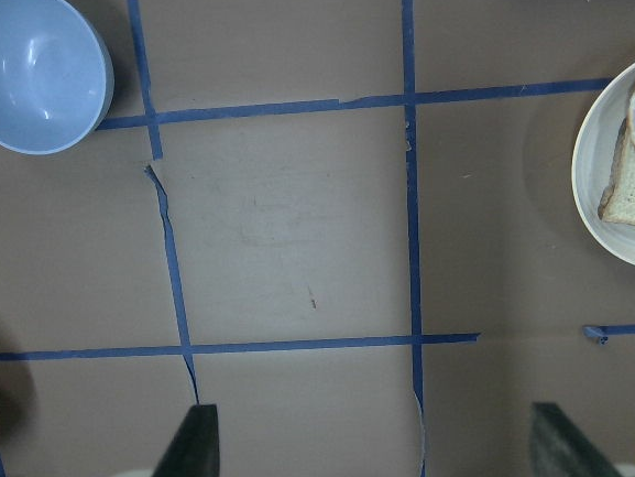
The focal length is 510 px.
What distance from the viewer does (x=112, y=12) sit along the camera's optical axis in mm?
455

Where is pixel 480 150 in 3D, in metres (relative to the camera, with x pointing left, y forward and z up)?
(-0.149, 0.464, 0.081)

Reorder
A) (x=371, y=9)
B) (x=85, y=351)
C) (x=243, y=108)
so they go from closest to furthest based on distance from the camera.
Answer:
(x=371, y=9) < (x=243, y=108) < (x=85, y=351)

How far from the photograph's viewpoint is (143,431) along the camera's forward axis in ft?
1.862

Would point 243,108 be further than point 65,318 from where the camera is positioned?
No

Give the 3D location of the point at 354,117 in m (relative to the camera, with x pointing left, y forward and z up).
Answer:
(-0.034, 0.464, 0.111)

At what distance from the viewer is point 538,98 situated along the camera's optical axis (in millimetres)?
449

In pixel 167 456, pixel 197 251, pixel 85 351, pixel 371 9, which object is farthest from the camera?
pixel 85 351

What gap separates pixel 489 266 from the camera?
492 millimetres

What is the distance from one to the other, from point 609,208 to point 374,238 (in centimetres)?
21.1

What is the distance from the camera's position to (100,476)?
0.588m

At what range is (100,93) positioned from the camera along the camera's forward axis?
431mm

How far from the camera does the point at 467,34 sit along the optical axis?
44.0 cm

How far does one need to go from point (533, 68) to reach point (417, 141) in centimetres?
11.7

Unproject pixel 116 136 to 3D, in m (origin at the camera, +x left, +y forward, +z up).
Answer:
(0.189, 0.484, 0.096)

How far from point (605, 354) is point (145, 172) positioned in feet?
1.602

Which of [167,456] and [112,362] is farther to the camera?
[112,362]

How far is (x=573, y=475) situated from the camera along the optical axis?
11.7 centimetres

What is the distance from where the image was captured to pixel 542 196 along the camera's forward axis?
471mm

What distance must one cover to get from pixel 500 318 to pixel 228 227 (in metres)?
0.284

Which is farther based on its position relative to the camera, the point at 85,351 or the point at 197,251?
the point at 85,351

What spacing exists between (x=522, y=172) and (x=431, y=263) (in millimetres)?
119

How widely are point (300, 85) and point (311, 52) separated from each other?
0.030m
